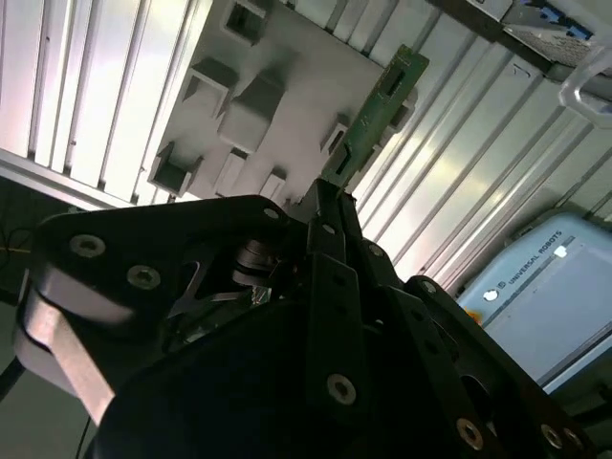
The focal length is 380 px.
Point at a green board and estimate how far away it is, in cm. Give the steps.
Position in the image: (400, 76)
Endpoints: (333, 183), (414, 54)
Size in the image = √((414 − 333)² + (183 − 54)²) = 152 px
Actual size ≈ 6.1 cm
Depth = focal length × actual size ÷ size in the image = 380 × 6.1 ÷ 152 = 15.2 cm
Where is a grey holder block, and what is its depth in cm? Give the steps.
Position in the image: (250, 114)
Endpoints: (230, 102), (271, 123)
Size in the image = √((271 − 230)² + (123 − 102)²) = 46 px
Actual size ≈ 2.9 cm
Depth = focal length × actual size ÷ size in the image = 380 × 2.9 ÷ 46 = 24.0 cm
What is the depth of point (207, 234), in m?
0.09
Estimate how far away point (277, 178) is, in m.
0.40
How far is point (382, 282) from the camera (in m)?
0.11
